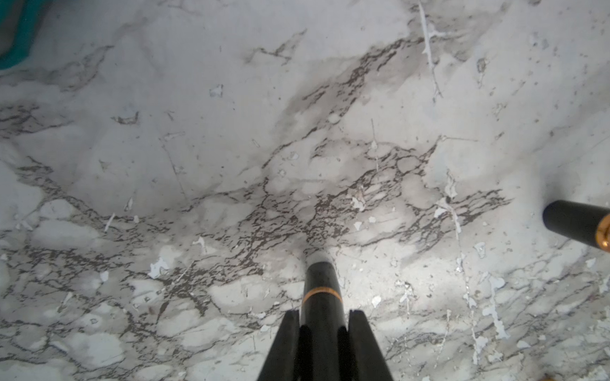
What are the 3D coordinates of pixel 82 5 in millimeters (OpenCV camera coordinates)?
(-107, -84, 120)

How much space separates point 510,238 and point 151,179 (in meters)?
0.21

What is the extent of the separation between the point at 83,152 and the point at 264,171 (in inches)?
3.72

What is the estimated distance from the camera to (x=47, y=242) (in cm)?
13.9

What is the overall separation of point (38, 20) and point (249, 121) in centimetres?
10.7

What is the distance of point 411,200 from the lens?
134 mm

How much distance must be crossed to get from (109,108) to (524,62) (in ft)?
0.73

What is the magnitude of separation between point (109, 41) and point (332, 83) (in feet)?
0.37

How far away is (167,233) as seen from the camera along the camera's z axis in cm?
13.8

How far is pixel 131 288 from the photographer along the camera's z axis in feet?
0.47

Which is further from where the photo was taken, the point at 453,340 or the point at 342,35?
the point at 453,340

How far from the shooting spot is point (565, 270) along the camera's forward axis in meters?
0.14

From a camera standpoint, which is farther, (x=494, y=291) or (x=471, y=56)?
(x=494, y=291)

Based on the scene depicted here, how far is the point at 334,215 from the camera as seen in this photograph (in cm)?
13.6

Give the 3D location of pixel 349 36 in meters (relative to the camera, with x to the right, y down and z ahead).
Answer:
(0.023, -0.075, 0.120)

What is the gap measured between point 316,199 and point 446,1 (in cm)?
11.9

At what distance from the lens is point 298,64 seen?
123 millimetres

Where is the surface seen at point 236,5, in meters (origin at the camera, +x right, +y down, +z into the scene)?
(-0.034, -0.086, 0.119)

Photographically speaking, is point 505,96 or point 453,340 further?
point 453,340

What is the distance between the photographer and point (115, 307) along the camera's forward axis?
0.15m

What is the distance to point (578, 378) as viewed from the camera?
154 millimetres
